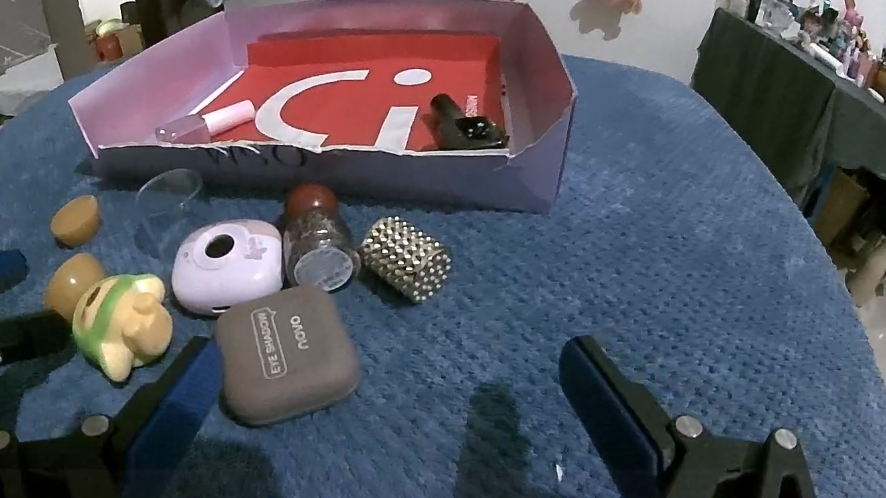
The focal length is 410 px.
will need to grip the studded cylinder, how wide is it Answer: 2.4 cm
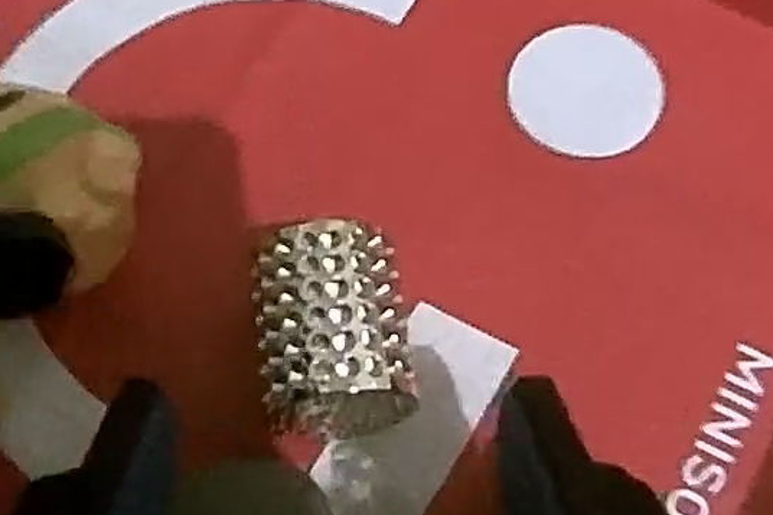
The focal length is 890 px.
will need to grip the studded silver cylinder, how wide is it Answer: 2.3 cm
